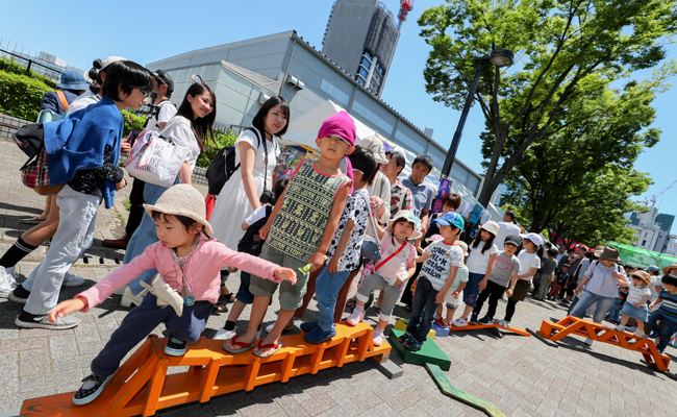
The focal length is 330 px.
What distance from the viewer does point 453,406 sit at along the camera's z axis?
274 cm

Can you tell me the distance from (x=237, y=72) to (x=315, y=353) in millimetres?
18253

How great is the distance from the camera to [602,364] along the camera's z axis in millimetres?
5445

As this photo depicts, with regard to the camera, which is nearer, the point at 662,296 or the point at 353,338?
the point at 353,338

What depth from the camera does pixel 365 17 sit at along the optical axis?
61062 mm

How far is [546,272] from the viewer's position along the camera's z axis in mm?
11000

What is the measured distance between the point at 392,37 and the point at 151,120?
244 ft

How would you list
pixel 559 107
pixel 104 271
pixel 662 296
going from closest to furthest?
pixel 104 271, pixel 662 296, pixel 559 107

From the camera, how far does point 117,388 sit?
5.55 feet

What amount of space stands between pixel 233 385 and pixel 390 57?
79.4m

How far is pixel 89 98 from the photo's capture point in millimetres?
2625

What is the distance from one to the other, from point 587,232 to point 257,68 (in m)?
25.4

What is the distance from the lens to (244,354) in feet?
6.76

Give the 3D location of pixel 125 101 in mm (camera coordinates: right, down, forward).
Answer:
(-1491, -747, 2293)

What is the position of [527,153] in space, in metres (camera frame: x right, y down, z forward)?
(10.05, -2.91, 17.42)

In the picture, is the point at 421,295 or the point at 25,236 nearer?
the point at 25,236

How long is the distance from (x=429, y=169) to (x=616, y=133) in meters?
15.8

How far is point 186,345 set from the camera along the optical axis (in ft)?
6.14

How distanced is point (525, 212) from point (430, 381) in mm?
22688

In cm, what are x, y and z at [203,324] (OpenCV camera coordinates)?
(-78, 67, 188)

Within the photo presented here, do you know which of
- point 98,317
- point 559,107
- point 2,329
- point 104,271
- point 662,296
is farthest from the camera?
point 559,107

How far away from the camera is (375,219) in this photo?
313 centimetres
